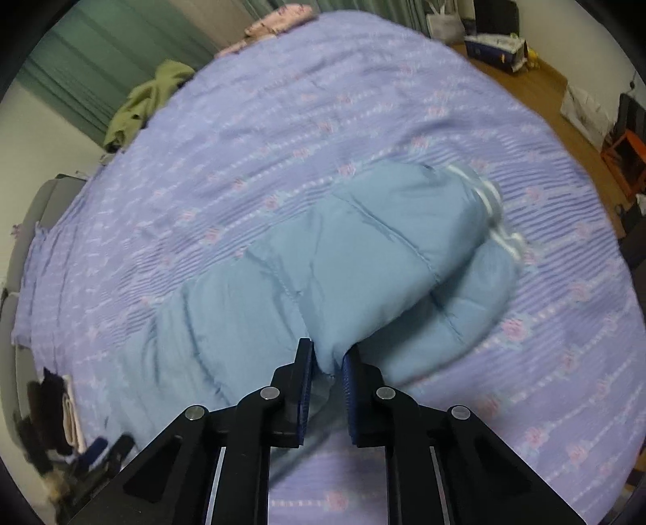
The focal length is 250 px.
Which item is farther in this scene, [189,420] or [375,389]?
[375,389]

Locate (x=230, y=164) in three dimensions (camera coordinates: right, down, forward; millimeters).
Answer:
(-130, -153, 295)

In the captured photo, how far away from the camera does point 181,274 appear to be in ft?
0.87

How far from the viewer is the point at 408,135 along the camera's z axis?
8.86 inches

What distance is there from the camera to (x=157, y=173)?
373 mm

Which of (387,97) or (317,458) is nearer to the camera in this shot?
(317,458)

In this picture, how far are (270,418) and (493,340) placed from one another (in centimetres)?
16.2

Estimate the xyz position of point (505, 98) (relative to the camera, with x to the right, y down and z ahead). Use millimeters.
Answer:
(257, -257, 216)

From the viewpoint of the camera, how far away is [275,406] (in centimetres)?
7.2

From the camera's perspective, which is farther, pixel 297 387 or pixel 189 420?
pixel 297 387

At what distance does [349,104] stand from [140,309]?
39.7 cm

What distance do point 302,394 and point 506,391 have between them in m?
0.16

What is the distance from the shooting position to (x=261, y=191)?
0.850 feet

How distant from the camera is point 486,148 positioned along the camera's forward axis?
0.647 feet

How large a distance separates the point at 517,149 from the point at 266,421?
0.32 metres

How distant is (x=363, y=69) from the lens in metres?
0.30

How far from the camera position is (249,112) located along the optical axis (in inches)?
13.08
